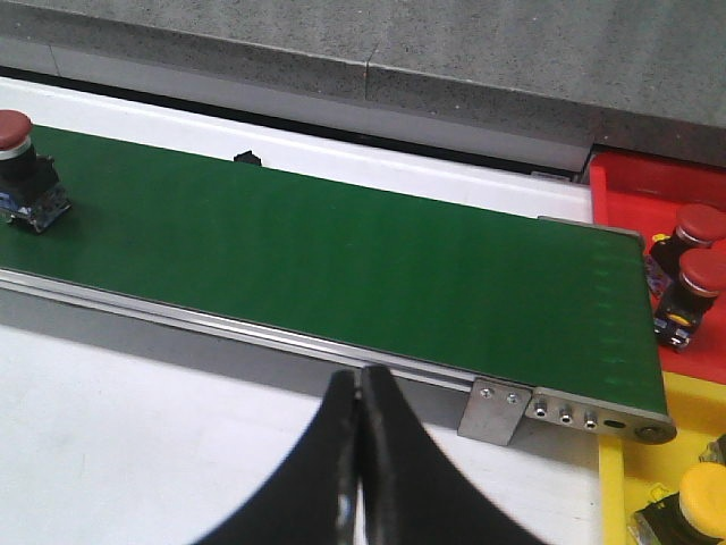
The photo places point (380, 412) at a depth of 9 cm.
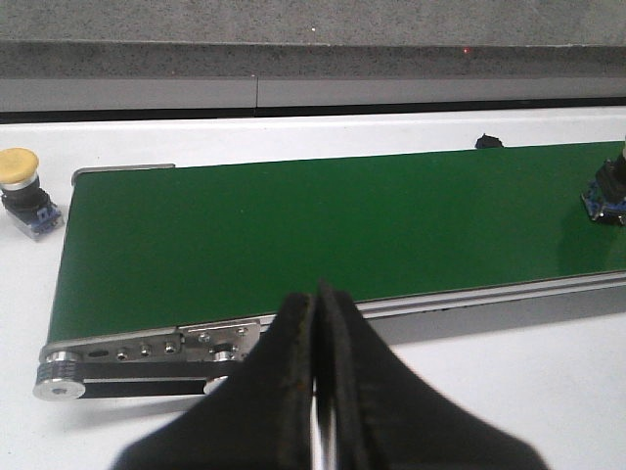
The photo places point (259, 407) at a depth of 7 cm.
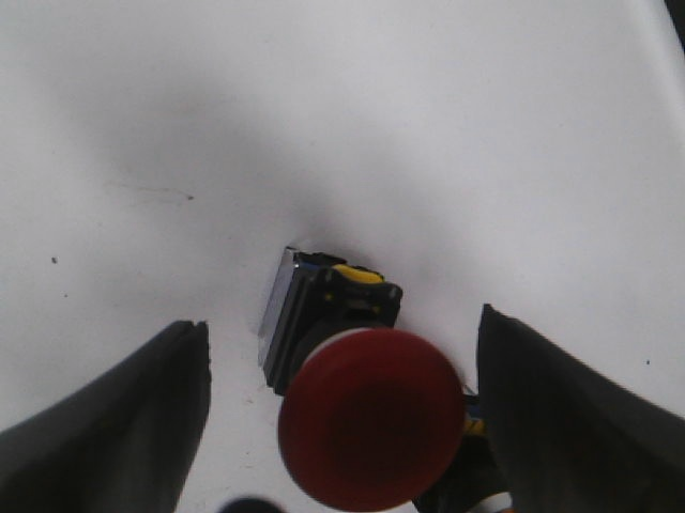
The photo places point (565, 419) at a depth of 9 cm.
